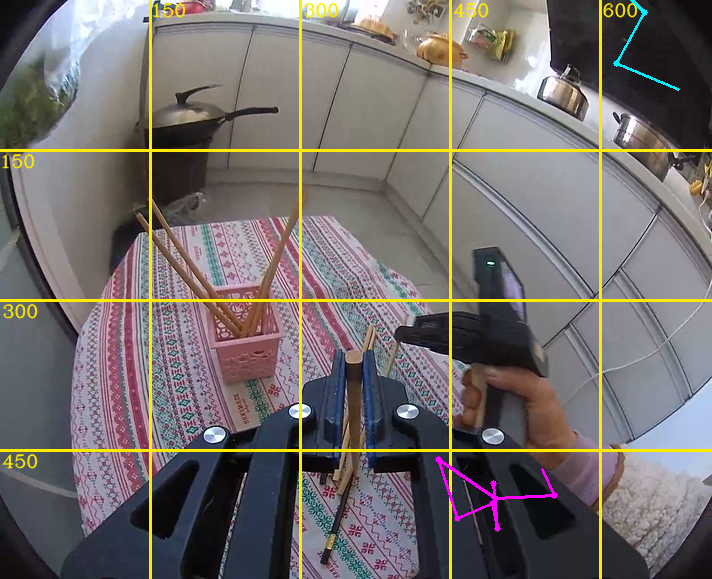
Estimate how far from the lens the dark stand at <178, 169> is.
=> Close to 27.8 inches.
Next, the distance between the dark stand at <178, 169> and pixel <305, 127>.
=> Looks like 22.5 inches.
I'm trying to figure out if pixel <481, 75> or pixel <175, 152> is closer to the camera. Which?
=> Pixel <175, 152> is closest.
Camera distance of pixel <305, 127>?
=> Looks like 40.1 inches.
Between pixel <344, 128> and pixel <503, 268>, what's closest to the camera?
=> Should be pixel <503, 268>.
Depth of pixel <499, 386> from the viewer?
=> Close to 7.3 inches.
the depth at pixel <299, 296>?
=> Pixel <299, 296> sits about 16.8 inches away.
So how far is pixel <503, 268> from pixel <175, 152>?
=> Straight line: 36.4 inches.
